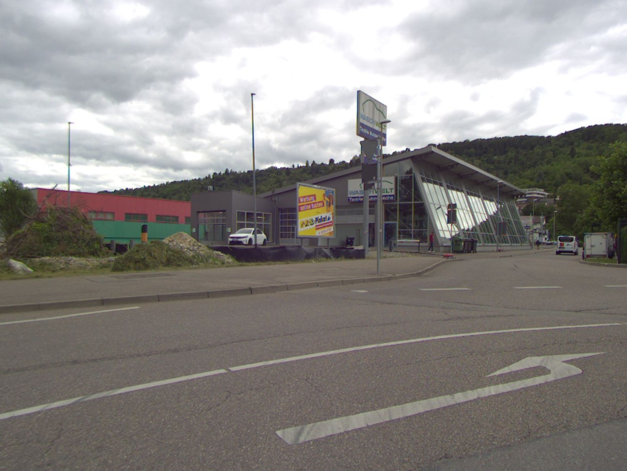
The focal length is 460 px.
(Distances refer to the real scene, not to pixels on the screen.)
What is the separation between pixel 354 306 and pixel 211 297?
2895 millimetres

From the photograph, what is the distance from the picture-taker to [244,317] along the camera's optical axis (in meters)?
7.51

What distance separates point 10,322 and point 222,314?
3.21m

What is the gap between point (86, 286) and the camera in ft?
32.2

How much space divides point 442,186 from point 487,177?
15507 millimetres

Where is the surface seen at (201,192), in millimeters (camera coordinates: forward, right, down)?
(50178, -12345, -4506)

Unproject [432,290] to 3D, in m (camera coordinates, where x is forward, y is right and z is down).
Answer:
(11.27, 2.87, 1.28)

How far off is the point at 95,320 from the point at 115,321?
1.19ft

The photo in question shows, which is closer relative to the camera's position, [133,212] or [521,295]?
[521,295]

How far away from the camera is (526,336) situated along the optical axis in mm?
6670

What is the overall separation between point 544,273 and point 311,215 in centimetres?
1297

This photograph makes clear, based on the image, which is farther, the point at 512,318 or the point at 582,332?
the point at 512,318

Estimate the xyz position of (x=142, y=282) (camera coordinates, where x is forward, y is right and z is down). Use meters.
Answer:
(10.47, -3.96, 1.05)

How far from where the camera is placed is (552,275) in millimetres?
15352

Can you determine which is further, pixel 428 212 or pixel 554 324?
pixel 428 212

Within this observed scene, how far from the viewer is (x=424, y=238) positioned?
4713cm

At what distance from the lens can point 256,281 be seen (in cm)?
1091

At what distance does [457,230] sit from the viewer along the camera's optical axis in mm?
49247

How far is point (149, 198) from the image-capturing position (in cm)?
6052

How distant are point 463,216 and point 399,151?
1352cm

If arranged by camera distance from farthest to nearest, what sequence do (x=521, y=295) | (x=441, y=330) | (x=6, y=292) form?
(x=521, y=295), (x=6, y=292), (x=441, y=330)

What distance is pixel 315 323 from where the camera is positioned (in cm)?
722

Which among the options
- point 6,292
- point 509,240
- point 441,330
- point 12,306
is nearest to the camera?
point 441,330
